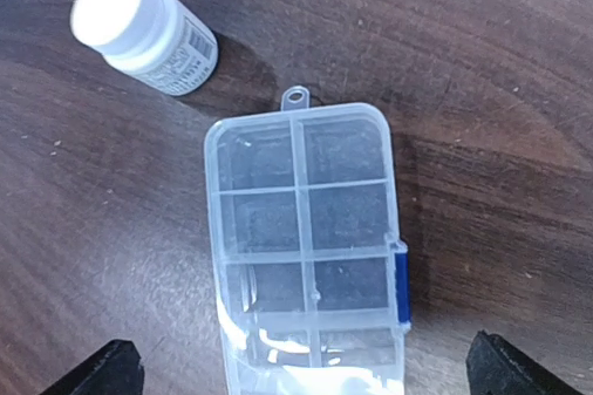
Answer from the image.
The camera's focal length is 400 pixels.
Where does the small white bottle at pixel x=127, y=16 sit, left or right, with respect to the gripper? -> Left.
Along the hand's up/down axis, how far is the small white bottle at pixel x=127, y=16 from the gripper's pointing line? -> 3.2 in up.
Forward distance along the gripper's axis, fingertips to the small white bottle at pixel x=127, y=16? -> 2.1 in.
